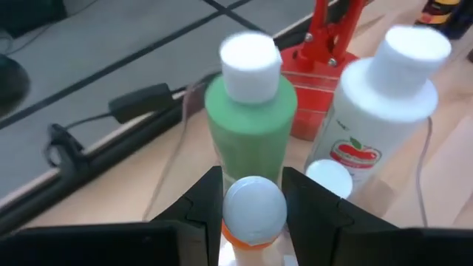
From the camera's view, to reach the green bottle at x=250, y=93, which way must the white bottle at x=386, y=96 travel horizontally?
Left
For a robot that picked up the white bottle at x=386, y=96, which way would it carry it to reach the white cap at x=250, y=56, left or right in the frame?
Left
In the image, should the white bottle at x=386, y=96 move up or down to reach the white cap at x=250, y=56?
Up
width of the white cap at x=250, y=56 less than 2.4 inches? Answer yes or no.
Yes
